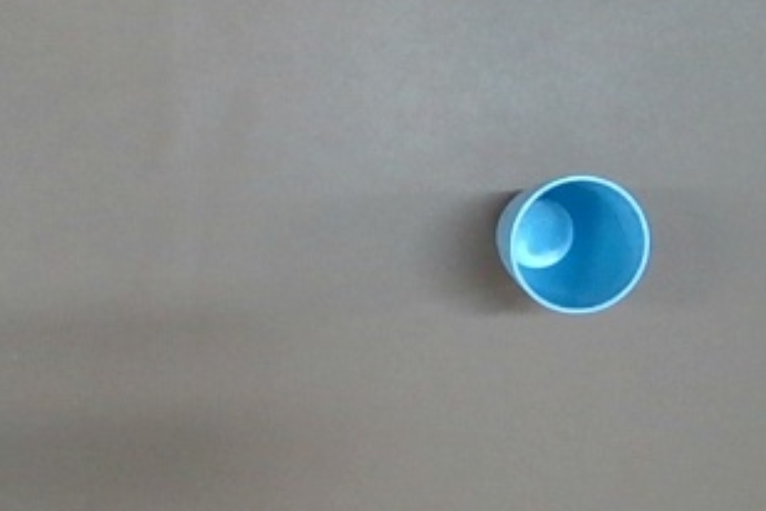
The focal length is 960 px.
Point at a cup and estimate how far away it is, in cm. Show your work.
Position in the image: (568, 236)
Endpoints: (572, 177), (572, 313)
Span in pixels = 313 − 177 = 136 px
Physical span ≈ 8.7 cm
Depth = focal length × physical span ÷ span in pixels = 960 × 8.7 ÷ 136 = 61.4 cm
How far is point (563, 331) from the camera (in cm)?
65.8
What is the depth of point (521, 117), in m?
0.647
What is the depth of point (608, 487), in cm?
66.6
